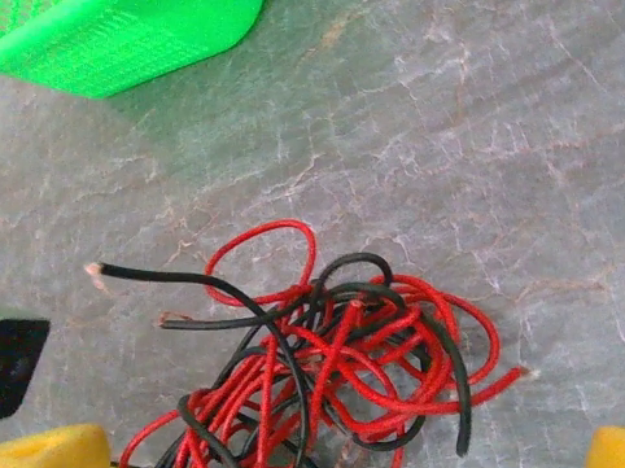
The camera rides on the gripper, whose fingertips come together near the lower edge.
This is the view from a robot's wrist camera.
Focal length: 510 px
Input: For the green plastic basket located at (35,21), what's the left/right correction for the gripper?
[A] 16.0 centimetres to the right
[B] 16.0 centimetres to the left
Output: [B]
Input: Along the gripper's axis, how far is the green plastic basket located at (35,21) ahead of the jaws?
[A] 21.5 centimetres
[B] 35.1 centimetres
[C] 57.3 centimetres
Output: [A]
Input: How much do I need to move up or down, in my own frame, to center the gripper on the green plastic basket located at (35,21)?
[A] 7.0 centimetres up
[B] 7.0 centimetres down
Output: [A]
